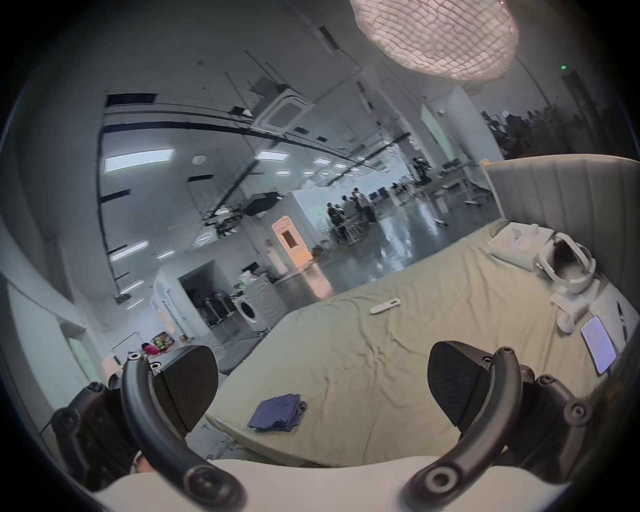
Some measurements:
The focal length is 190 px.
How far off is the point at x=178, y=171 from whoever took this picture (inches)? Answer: It's roughly 181.4 in from the lens.
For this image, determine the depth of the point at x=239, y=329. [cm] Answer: 423.7 cm from the camera.
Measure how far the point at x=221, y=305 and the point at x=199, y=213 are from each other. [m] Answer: Looks like 3.905 m.
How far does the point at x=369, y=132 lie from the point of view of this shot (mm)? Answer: Depth: 6252 mm.
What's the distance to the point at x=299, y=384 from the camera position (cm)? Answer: About 70.0 cm.
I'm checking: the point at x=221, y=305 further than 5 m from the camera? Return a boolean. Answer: true
